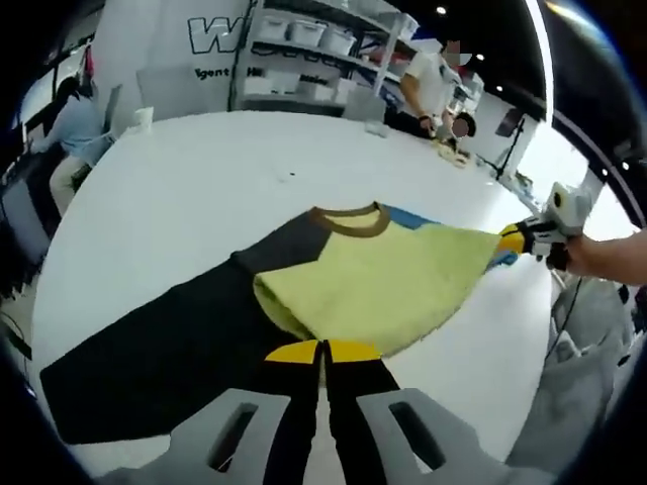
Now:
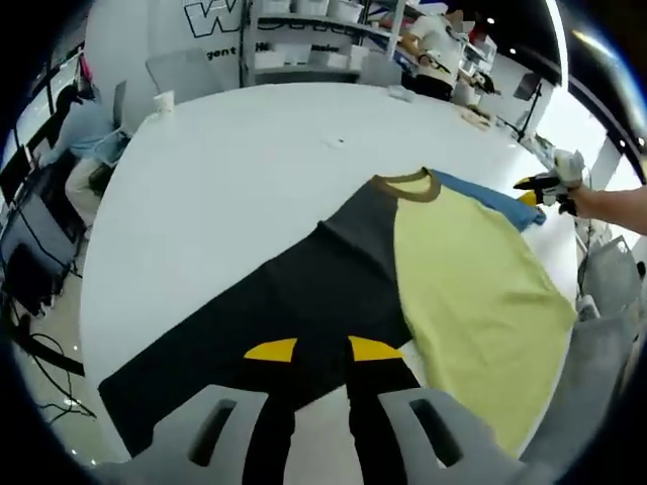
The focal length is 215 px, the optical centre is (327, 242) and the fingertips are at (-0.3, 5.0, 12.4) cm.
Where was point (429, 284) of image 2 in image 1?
[350, 317]
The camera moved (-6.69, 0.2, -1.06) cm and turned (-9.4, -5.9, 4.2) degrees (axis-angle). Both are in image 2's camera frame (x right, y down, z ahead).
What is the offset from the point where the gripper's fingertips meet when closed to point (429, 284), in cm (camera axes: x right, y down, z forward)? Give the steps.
Same point in image 1: (350, 317)
Lens distortion: too large to triangulate
Depth ~ 20.8 cm
Right of the camera ~ 10.8 cm
Down from the camera ~ 4.5 cm
Offset = (right, down, depth) - fingertips = (10.8, 4.5, 20.8) - (-0.3, 5.0, 12.4) = (11.1, -0.5, 8.4) cm
Would the fingertips close on that exact spot? no
